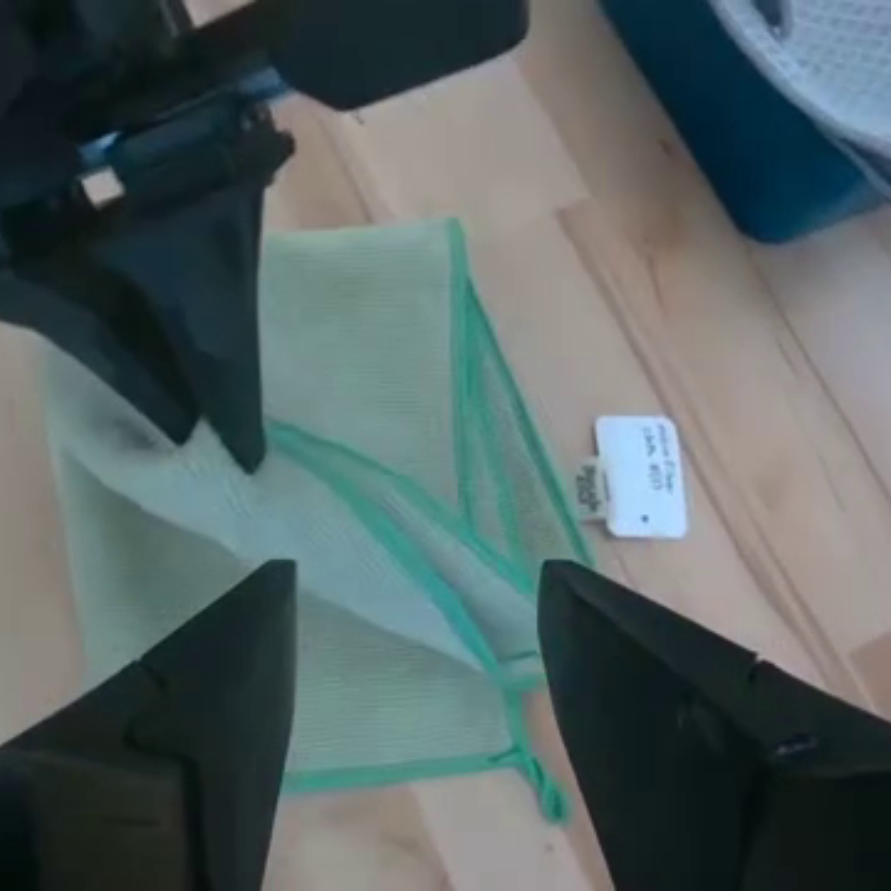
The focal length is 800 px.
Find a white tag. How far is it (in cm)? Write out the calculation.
Position in the image: (637, 478)
Endpoints: (632, 417), (632, 538)
Apparent span = 538 − 417 = 121 px
True span ≈ 5.0 cm
Distance from the camera = focal length × true span / apparent span = 800 × 5.0 / 121 = 33.1 cm
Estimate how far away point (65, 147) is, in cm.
15.5
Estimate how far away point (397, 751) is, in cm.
28.7
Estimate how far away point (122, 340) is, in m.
0.183
